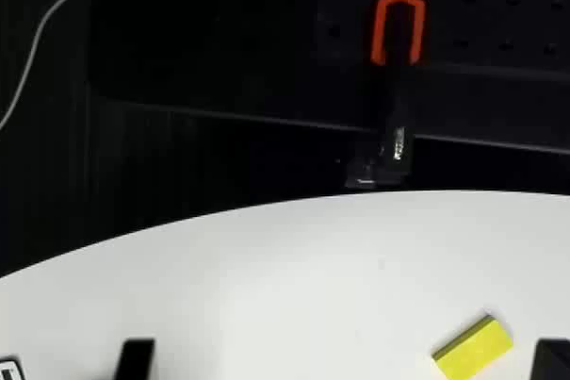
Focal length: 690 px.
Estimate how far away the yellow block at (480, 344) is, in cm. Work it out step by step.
Actual span: about 6.3 cm
Endpoints: (442, 372), (504, 327)
Span in pixels = sqrt((504 - 442)^2 + (372 - 327)^2) = 77 px
Distance = focal length * actual span / span in pixels = 690 * 6.3 / 77 = 56.5 cm
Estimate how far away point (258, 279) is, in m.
0.60
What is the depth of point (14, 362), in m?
0.62
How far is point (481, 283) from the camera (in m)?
0.58
